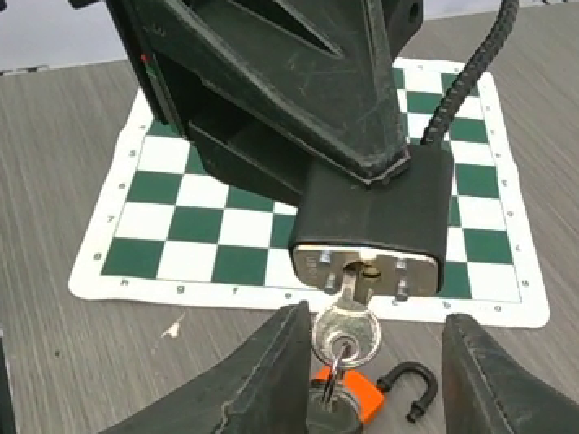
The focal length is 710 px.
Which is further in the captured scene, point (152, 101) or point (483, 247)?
point (483, 247)

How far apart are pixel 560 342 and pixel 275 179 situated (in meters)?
0.348

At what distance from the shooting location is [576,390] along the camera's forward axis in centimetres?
44.1

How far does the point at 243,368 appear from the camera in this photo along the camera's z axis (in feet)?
0.352

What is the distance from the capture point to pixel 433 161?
157mm

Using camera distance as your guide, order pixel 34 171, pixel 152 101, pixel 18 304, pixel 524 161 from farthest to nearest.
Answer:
pixel 524 161
pixel 34 171
pixel 18 304
pixel 152 101

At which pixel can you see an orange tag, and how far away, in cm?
[368,390], 41.7 cm

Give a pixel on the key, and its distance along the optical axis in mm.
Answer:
(347,327), 148 mm

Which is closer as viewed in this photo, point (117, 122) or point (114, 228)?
point (114, 228)

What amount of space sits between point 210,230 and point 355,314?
0.391m

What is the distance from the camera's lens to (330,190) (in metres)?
0.156

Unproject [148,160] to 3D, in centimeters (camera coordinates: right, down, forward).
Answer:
(-11.0, -4.5, 58.5)

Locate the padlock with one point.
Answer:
[378,223]

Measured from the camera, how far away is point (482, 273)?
1.676 feet

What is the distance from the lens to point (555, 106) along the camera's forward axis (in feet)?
2.216

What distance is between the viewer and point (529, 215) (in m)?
0.560

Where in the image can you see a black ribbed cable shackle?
[485, 47]

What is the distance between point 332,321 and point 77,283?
377 millimetres

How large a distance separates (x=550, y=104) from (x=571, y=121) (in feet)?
0.100

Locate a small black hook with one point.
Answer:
(428,381)

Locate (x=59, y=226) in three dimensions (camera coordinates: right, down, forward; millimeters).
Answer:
(-163, 8, 532)

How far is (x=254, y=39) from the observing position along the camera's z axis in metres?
0.180
